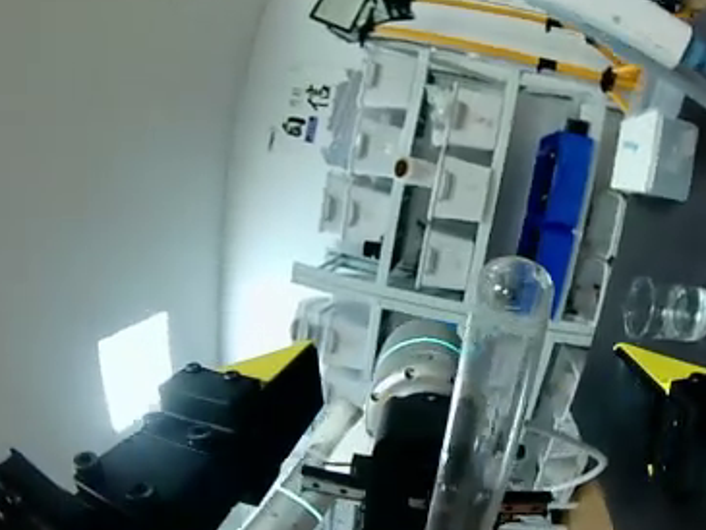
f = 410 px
**Question:** For point (223, 58) and point (198, 0), which is farther from the camera?
**Answer:** Point (223, 58).

**Question:** Point (666, 256) vs point (287, 316), which is nearer the lens?
**Answer:** Point (666, 256).

**Question:** Give me the depth of point (577, 523).
**Answer:** 1.82 meters.

**Question:** Distance of point (176, 60) from the lens?
**Answer:** 1.85 meters.

**Question:** Estimate the camera's range to point (383, 325).
**Answer:** 2.15 meters.

**Question:** how far apart point (577, 523) and point (383, 325)
**Answer:** 1.69 meters.

